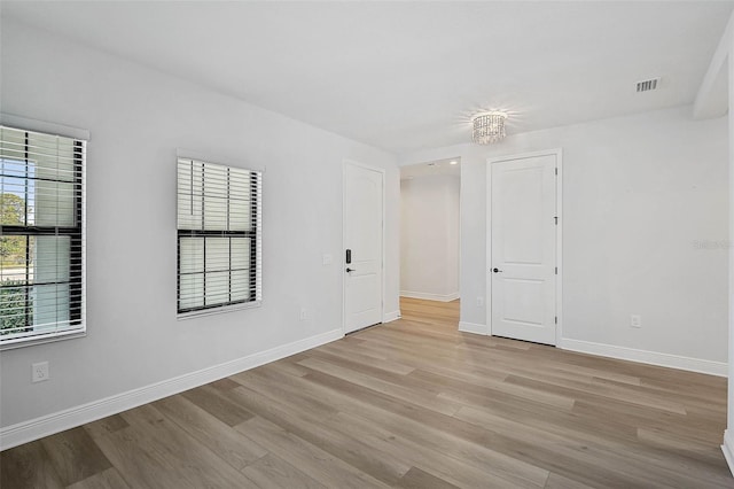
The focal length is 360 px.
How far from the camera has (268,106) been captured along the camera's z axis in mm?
3596

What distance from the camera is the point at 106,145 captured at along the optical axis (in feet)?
8.46

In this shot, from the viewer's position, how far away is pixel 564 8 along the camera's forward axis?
2.08 m

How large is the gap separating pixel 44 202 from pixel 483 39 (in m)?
3.06

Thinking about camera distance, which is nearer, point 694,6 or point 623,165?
point 694,6

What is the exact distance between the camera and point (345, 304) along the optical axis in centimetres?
471

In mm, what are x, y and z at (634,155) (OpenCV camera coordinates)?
(2815, -934, 3775)

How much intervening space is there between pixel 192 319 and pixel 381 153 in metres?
3.46

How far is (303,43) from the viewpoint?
2.45 m

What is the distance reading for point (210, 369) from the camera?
3.21 metres

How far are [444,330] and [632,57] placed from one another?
3.62 meters

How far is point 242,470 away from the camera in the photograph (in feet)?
6.54

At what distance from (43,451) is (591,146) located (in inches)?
211

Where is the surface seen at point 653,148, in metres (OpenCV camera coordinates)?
(2.93, -0.98, 3.68)

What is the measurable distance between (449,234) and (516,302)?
3.05 meters

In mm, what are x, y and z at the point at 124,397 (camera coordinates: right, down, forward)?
(-1795, 1133, 2658)

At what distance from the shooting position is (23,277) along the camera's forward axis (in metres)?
2.24

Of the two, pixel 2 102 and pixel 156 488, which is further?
pixel 2 102

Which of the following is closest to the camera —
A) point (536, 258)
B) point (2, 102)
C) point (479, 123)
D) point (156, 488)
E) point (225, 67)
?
point (156, 488)

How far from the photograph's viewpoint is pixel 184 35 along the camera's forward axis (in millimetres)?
2355

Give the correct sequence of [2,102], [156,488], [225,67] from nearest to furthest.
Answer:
[156,488]
[2,102]
[225,67]

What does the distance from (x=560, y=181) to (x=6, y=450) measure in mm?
5248

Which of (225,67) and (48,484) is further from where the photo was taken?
(225,67)
